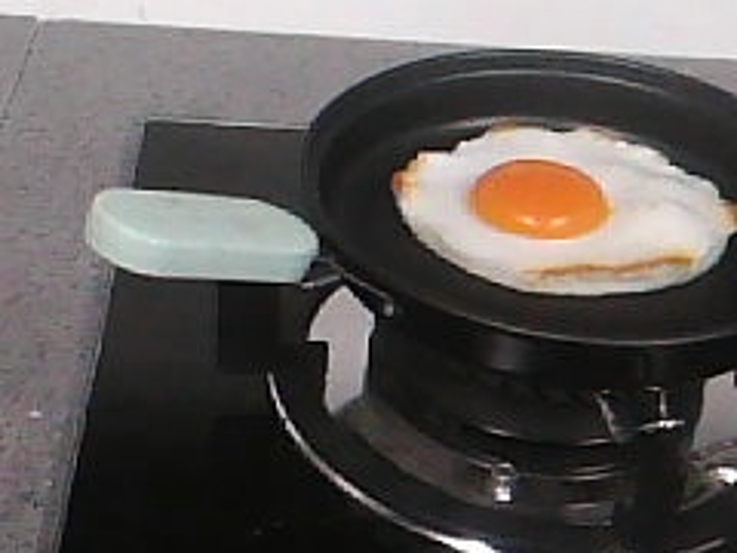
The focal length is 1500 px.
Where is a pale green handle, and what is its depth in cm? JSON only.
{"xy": [155, 231], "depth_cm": 36.7}
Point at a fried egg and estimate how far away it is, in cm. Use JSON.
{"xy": [578, 213], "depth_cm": 45.7}
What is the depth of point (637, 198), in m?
0.471
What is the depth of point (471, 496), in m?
0.444
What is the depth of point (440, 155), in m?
0.486
